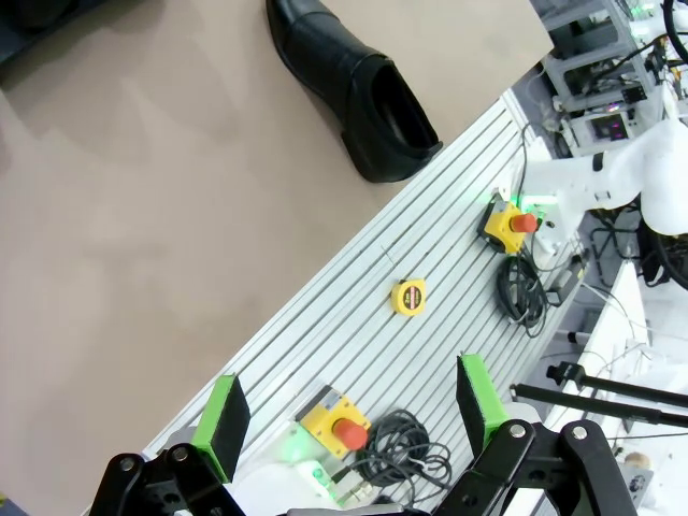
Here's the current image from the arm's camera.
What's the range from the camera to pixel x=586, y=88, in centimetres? 212.4 cm
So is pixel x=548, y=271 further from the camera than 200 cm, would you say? no
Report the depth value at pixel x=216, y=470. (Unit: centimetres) 10.4 cm
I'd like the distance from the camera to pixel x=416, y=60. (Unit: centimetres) 49.0 cm
